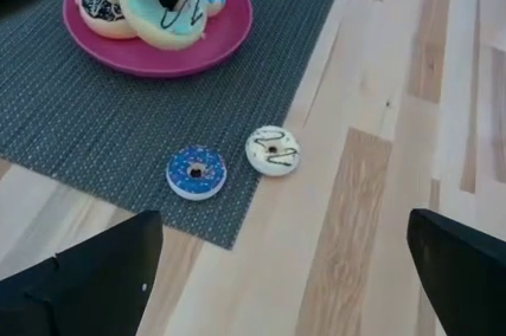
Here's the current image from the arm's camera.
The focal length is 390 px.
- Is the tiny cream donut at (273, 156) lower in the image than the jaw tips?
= no
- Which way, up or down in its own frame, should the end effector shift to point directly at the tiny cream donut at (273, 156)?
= down
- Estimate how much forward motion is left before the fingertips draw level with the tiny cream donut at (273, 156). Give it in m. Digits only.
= 0.221
